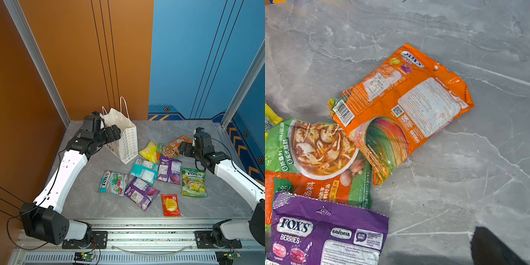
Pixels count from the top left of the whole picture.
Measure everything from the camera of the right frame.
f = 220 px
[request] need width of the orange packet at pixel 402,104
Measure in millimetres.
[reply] 111 mm
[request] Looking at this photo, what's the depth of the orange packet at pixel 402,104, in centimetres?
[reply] 27.0 cm
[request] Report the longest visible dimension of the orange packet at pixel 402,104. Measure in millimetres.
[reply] 156 mm
